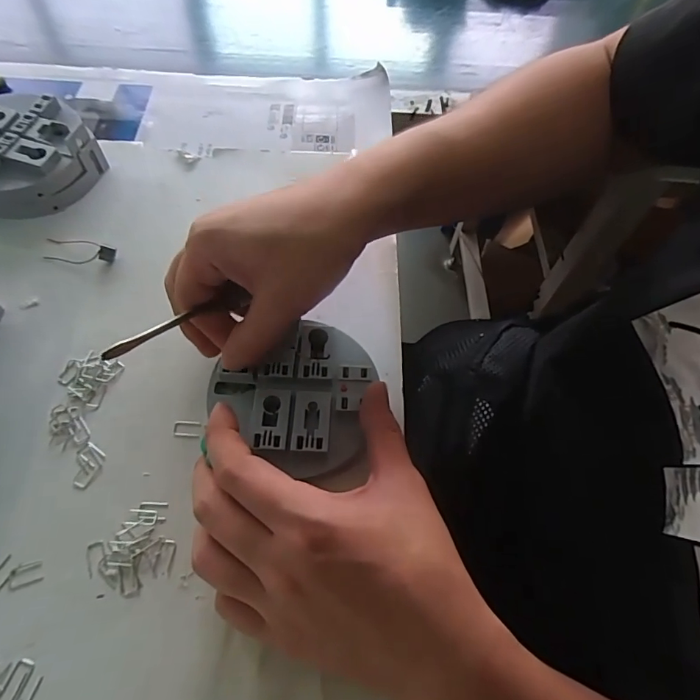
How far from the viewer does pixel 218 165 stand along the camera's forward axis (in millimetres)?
392

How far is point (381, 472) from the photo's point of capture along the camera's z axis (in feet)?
0.772

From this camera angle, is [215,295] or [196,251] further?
[215,295]

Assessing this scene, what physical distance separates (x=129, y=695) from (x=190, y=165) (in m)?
0.358

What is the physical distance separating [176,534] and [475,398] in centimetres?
23.1

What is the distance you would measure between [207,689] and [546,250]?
683mm

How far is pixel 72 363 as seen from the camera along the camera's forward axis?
297 mm

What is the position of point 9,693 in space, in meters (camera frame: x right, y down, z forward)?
(-0.157, 0.159, 0.216)

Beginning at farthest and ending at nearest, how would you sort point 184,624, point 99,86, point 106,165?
point 99,86, point 106,165, point 184,624

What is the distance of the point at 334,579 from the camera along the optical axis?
19.6cm

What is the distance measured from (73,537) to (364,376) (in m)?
0.181

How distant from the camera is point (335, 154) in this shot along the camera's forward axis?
403 millimetres

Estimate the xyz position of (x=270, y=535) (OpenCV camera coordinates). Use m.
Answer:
(-0.035, 0.081, 0.203)

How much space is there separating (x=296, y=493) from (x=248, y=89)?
1.300 feet

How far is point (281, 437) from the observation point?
0.261 metres

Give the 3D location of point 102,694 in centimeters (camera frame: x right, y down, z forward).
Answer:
(-11.7, 16.3, 22.0)

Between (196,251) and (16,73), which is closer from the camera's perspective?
(196,251)

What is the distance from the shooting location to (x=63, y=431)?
277 mm

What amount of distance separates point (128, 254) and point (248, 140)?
149mm

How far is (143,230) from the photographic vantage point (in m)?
0.356

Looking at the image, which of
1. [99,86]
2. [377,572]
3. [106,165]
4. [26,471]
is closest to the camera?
[377,572]

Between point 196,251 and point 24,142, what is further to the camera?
point 24,142

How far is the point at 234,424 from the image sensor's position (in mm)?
234
